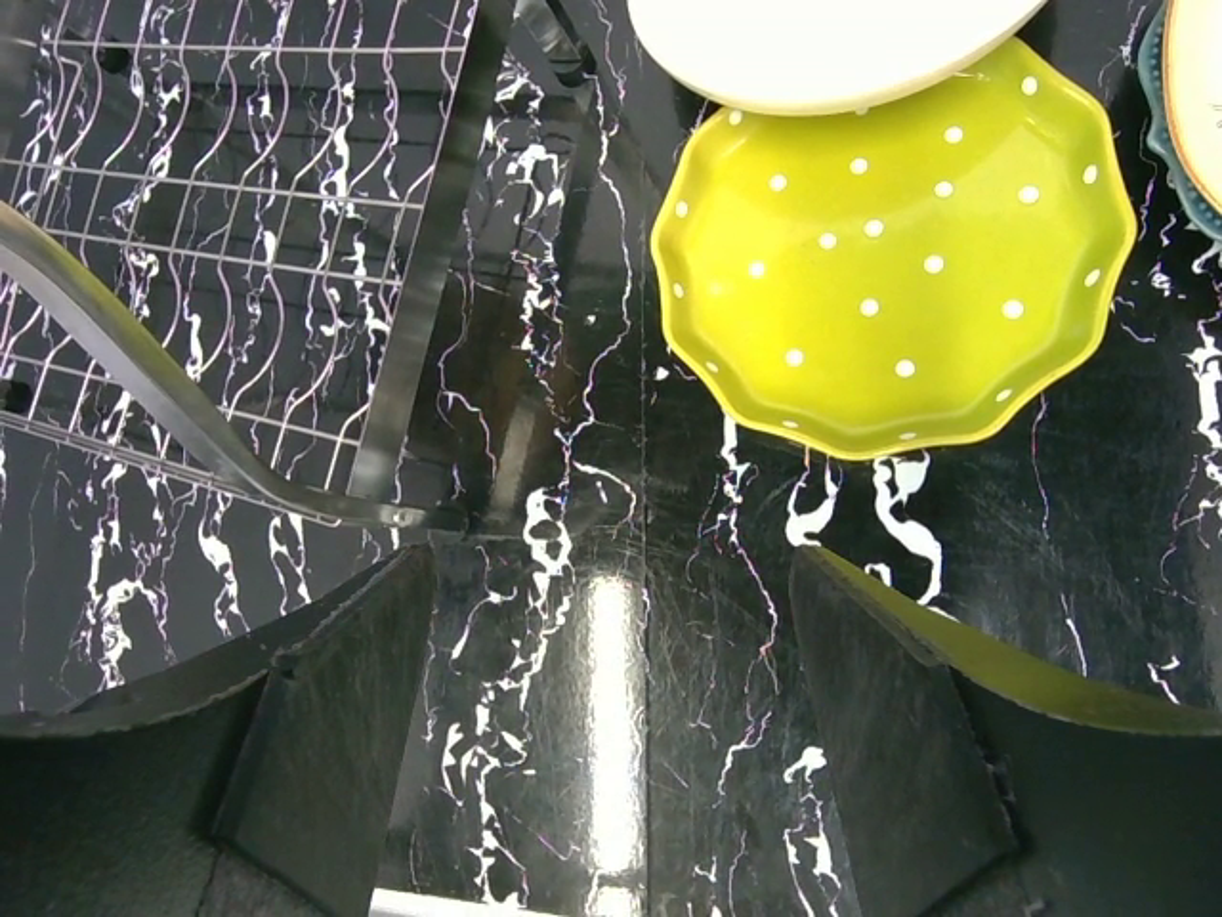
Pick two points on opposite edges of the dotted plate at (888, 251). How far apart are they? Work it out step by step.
Actual size ~ 19.1 cm
Edges: (662, 321), (1131, 207)
Size in pixels = sqrt((1131 - 662)**2 + (321 - 207)**2) = 483 px
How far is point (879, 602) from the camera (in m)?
0.109
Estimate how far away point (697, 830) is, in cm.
33.4
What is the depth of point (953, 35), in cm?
30.1
